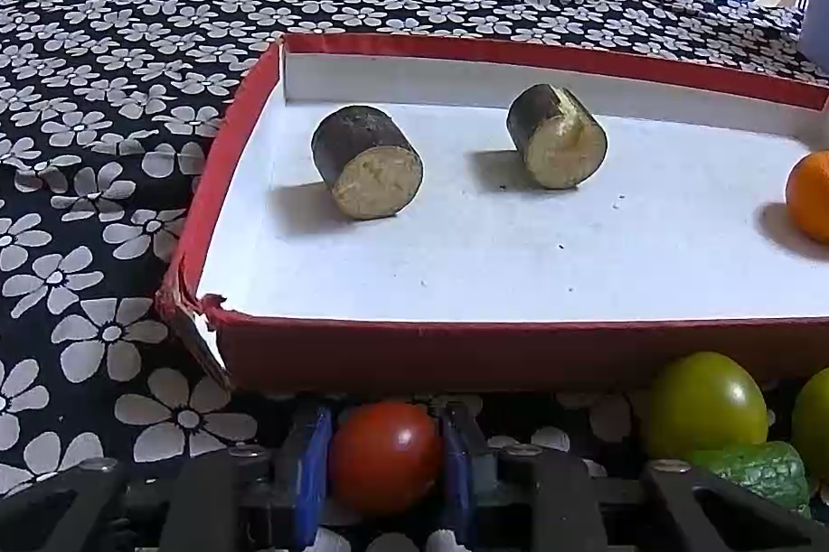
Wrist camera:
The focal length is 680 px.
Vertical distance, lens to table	13.7 centimetres
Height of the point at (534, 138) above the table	2.5 centimetres
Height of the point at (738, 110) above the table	1.6 centimetres
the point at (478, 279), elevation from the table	0.0 centimetres
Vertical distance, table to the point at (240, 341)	2.7 centimetres
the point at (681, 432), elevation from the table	1.7 centimetres
